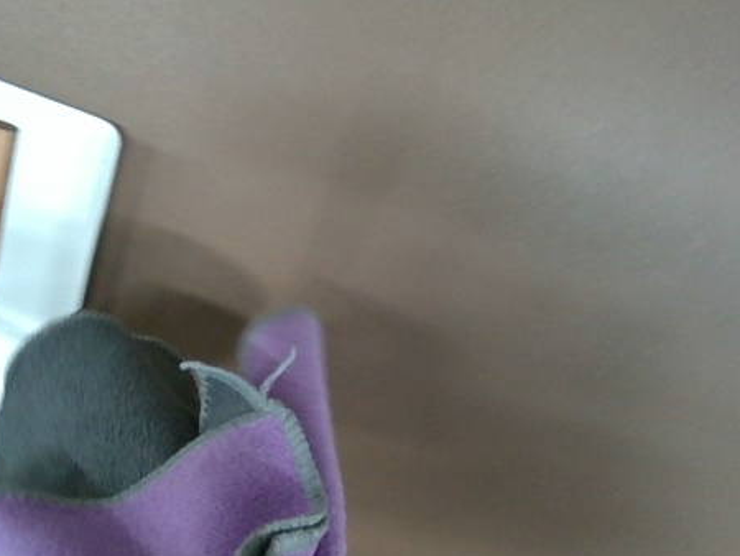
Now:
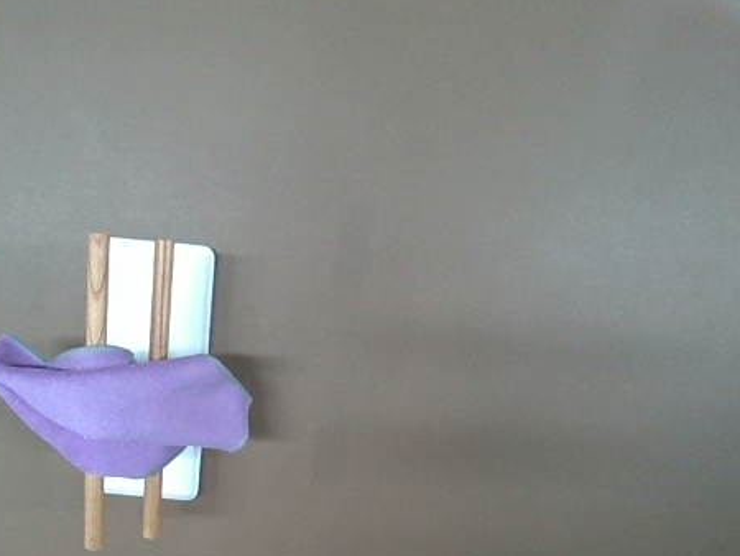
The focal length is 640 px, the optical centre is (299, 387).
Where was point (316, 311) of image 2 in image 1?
[273, 278]
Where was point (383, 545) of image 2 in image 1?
out of view
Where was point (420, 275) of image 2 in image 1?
[450, 265]
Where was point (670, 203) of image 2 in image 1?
out of view
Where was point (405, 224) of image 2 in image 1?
[456, 178]
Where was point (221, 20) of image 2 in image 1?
out of view
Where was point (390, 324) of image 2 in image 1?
[381, 327]
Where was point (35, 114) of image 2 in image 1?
out of view
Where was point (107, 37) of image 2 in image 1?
out of view
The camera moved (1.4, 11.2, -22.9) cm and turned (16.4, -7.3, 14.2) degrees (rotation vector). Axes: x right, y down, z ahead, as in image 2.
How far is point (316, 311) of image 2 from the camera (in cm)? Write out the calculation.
Same point in image 1: (273, 278)
Lens distortion: small
Corrected for the turn = (273, 278) rotated by (-16.4, 7.3, -14.2) degrees = (351, 460)
Parallax in y = 460 − 311 = 149 px
Pixels from centre = 460 − 387 = 73 px
Depth = (focal length × move down − pixels from centre × move ahead) ÷ parallax = (640 × 11.2 − 73 × (-22.9)) ÷ 149 = (7168 − (-1671.7)) ÷ 149 = 8839.7 ÷ 149 = 59.3 cm
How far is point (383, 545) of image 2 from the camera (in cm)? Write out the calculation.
Same point in image 1: out of view, so can't triangulate
Depth ≈ 63.0 cm
